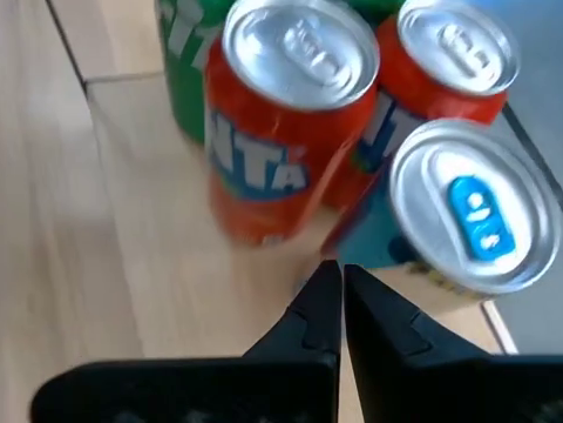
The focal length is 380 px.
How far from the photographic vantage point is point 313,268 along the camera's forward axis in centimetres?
22.7

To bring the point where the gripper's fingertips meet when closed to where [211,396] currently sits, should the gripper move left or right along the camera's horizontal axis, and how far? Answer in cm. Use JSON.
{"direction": "left", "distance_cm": 2.7}

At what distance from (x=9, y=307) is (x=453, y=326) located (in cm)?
26.4

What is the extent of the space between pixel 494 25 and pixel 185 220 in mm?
182

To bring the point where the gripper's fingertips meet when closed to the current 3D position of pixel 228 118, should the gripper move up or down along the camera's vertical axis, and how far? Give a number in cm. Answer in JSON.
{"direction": "up", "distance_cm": 5.0}

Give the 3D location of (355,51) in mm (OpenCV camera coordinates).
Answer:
(26, -56, 131)

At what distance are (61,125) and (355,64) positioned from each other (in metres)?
0.24

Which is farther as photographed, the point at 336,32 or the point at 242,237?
the point at 242,237

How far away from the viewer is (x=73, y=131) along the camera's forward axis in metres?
0.28

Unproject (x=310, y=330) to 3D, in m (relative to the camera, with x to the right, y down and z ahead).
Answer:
(0.005, 0.021, 0.066)

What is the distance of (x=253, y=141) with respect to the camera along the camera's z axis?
132mm

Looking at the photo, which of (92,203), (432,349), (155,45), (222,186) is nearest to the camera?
(432,349)

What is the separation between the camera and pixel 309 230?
234 millimetres

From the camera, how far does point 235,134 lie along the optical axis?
0.442 ft

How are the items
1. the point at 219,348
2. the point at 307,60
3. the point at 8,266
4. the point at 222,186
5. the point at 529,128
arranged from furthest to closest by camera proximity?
1. the point at 529,128
2. the point at 8,266
3. the point at 219,348
4. the point at 222,186
5. the point at 307,60

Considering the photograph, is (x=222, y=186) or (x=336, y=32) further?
(x=222, y=186)

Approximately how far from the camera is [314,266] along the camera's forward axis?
0.746 ft

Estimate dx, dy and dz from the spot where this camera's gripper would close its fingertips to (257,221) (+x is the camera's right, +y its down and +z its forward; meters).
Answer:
(-0.032, -0.014, 0.083)

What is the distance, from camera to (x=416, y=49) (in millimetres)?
139

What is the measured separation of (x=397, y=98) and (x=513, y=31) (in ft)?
7.20

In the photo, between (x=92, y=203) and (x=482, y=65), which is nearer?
(x=482, y=65)

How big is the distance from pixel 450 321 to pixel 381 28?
174 millimetres

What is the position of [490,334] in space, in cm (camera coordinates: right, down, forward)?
(13.3, 7.8, 22.8)

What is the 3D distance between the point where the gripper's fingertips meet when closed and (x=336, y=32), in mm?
85

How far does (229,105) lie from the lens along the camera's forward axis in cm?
12.9

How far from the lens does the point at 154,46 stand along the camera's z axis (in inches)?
12.92

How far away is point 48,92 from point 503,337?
36.5 cm
